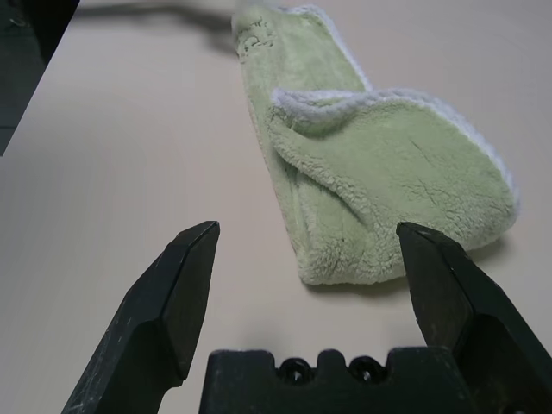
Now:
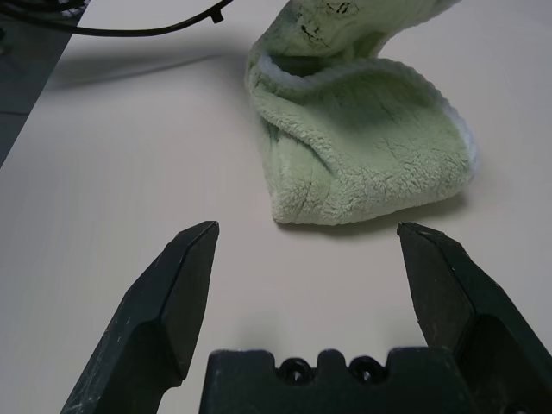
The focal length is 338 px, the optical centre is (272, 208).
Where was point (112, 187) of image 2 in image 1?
[111, 231]
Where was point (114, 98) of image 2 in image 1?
[107, 128]
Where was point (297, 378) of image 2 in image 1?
on the gripper
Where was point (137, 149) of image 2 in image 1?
[136, 185]
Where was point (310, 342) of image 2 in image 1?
hidden
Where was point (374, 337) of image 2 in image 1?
hidden
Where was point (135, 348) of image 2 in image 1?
on the gripper
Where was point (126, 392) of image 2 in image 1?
on the gripper
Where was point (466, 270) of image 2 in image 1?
on the gripper
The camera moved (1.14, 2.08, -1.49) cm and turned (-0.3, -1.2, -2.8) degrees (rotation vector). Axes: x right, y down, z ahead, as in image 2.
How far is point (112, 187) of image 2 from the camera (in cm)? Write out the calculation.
Same point in image 1: (111, 231)
Lens distortion: small
Without the rotation = (111, 231) rotated by (0.3, 1.2, 2.8) degrees = (119, 221)
Shift in y = 221 - 187 = 34 px
Pixels from centre = 221 - 208 = 13 px
Depth = (focal length × move down - pixels from centre × move ahead) / shift = (338 × 2.08 - 13 × (-1.49)) / 34 = (703.04 - (-19.37)) / 34 = 722.41 / 34 = 21.2 cm
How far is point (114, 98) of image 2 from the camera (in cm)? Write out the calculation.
Same point in image 1: (107, 128)
Lens distortion: small
Without the rotation = (107, 128) rotated by (0.3, 1.2, 2.8) degrees = (120, 119)
Shift in y = 119 - 98 = 21 px
Pixels from centre = 119 - 208 = -89 px
Depth = (focal length × move down - pixels from centre × move ahead) / shift = (338 × 2.08 - (-89) × (-1.49)) / 21 = (703.04 - 132.61) / 21 = 570.43 / 21 = 27.2 cm
